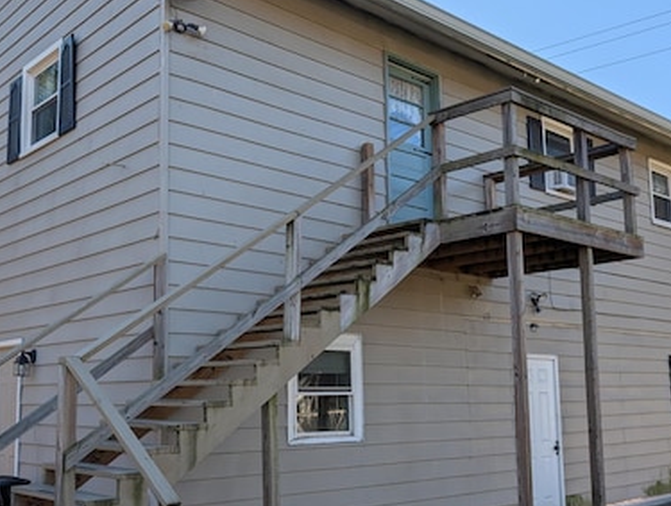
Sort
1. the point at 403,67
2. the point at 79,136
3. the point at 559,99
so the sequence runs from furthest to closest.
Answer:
the point at 559,99 → the point at 403,67 → the point at 79,136

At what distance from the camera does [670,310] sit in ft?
40.8

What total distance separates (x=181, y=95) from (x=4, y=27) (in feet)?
13.2

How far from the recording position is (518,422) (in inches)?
239

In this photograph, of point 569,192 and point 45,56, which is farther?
point 569,192

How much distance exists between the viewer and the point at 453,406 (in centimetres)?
835

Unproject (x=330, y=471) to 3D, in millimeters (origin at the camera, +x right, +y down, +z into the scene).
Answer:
(-53, 2038, 6849)

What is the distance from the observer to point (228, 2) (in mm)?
6758

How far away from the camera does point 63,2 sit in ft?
25.6

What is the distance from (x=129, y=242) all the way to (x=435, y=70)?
14.5 ft

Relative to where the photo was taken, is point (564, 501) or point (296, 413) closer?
point (296, 413)

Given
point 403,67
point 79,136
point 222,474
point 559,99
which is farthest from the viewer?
point 559,99

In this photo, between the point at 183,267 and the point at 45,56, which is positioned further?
the point at 45,56

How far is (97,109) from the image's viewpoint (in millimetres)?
6979

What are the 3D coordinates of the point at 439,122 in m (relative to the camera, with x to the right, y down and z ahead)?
(0.96, -1.22, 7.21)

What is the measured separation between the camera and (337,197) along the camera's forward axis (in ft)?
24.4

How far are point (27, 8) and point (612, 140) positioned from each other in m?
6.56

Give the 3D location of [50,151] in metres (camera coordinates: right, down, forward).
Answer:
(-3.01, -1.08, 7.64)

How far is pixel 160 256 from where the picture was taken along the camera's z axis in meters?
5.84

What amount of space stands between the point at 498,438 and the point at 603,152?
3.41 metres

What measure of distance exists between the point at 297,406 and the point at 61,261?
9.12ft

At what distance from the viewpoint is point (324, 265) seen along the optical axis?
574 cm

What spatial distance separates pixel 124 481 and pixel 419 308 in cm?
462
